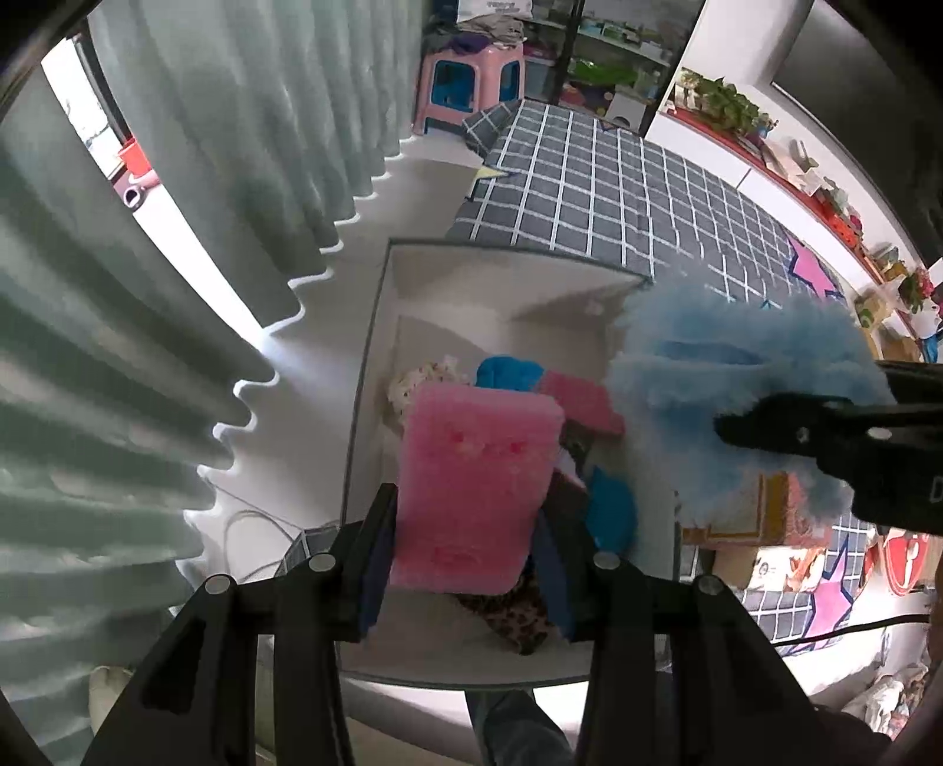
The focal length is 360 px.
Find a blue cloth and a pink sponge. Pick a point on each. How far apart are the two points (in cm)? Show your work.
Blue cloth: pixel (510, 372), depth ≈ 22.5 cm
Pink sponge: pixel (475, 489), depth ≈ 9.6 cm
Difference in the image plane ≈ 5.0 cm
Depth difference = 22.5 − 9.6 = 12.9 cm
Distance = √(difference in the image plane² + depth difference²) = √(5.0² + 12.9²) = 13.8 cm
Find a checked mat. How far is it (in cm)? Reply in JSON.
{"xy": [637, 201], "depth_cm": 39.7}
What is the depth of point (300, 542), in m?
0.306
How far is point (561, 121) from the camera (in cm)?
43.9
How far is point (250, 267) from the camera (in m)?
0.669
